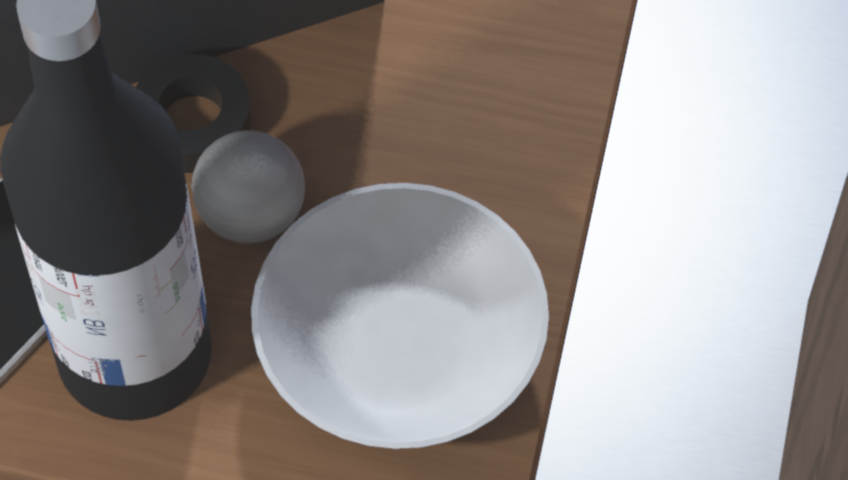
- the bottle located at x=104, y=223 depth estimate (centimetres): 102.2
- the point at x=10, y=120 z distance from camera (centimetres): 126.5
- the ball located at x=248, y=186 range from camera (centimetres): 119.0
